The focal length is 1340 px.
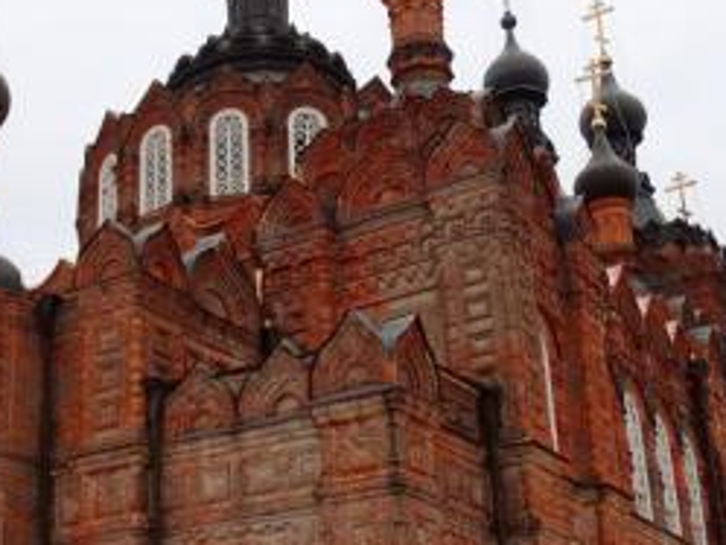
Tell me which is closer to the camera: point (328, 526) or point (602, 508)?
point (328, 526)

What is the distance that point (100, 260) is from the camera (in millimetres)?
15236

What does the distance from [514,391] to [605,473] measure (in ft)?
6.45

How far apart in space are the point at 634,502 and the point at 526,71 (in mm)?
13411

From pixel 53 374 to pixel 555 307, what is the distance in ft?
20.0

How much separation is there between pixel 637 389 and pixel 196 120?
776 cm

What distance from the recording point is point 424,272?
16.2m

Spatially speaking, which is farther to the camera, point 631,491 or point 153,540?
point 631,491

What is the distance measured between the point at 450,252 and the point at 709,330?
9.37 metres

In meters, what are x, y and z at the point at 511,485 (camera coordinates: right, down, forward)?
(1.57, 2.26, 14.49)

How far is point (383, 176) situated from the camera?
17.0 meters

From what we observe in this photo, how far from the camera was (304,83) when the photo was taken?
836 inches

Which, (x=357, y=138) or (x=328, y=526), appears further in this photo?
(x=357, y=138)

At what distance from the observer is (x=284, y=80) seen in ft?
70.0

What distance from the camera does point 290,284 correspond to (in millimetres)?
17168

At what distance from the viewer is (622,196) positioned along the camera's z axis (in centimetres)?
2494

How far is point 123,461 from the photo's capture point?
556 inches

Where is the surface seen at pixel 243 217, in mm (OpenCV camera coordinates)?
(-1760, -816, 19827)

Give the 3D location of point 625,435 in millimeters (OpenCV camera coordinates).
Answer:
(3407, 2155, 18132)

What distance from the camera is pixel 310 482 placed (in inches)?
517

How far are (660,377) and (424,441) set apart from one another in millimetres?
8578
